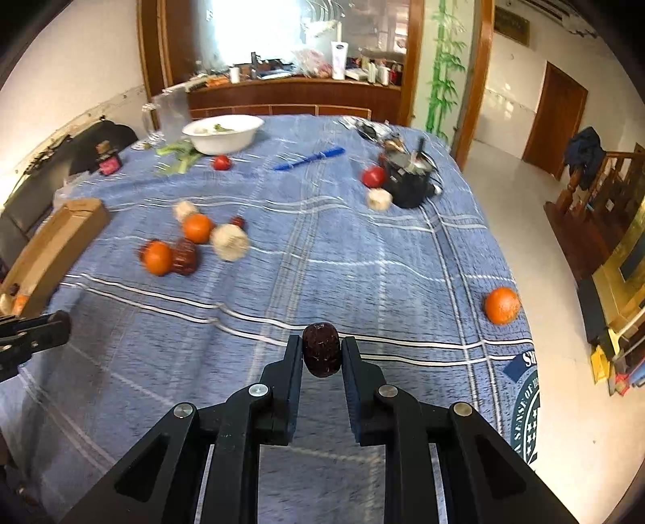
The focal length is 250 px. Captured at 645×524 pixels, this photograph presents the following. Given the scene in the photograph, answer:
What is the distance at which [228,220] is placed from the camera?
0.862ft

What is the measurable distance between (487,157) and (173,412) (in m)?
3.83

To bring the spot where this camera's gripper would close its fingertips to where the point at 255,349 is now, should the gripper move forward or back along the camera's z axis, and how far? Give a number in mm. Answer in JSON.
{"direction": "forward", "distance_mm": 40}

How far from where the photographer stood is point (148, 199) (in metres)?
0.31

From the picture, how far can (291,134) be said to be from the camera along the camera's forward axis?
0.44 m

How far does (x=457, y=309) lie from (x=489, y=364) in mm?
56

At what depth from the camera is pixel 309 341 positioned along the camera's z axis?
11.7 centimetres

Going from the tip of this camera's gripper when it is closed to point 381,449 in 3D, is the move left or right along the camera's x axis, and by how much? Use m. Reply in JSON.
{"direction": "right", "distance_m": 0.038}

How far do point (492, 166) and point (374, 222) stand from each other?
10.845 feet

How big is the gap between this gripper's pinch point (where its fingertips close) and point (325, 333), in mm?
14

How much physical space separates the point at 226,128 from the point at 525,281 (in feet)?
5.92

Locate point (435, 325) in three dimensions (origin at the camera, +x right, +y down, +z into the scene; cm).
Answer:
(9.1, 3.7, 17.5)

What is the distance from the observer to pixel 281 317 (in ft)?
0.61

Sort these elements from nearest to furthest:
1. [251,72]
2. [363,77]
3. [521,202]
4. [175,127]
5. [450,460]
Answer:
[450,460] < [175,127] < [363,77] < [251,72] < [521,202]

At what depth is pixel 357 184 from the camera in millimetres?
307

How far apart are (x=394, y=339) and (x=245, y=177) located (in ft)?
0.94

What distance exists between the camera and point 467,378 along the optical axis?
14.1 cm

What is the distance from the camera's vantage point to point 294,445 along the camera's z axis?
0.13 metres

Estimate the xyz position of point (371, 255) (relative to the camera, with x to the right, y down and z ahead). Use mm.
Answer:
(47, -20, 219)

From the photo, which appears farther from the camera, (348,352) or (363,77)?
(363,77)

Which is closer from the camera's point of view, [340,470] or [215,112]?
[340,470]

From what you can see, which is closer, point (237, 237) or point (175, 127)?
point (237, 237)

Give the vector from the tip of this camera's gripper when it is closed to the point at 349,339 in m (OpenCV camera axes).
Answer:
(0.014, -0.007, -0.015)

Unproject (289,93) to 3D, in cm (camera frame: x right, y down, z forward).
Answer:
(-11.5, -71.5, 76.2)

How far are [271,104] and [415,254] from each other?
938 millimetres

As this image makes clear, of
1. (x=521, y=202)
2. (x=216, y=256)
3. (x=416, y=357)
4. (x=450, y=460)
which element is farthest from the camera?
(x=521, y=202)

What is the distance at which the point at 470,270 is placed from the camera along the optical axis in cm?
20.5
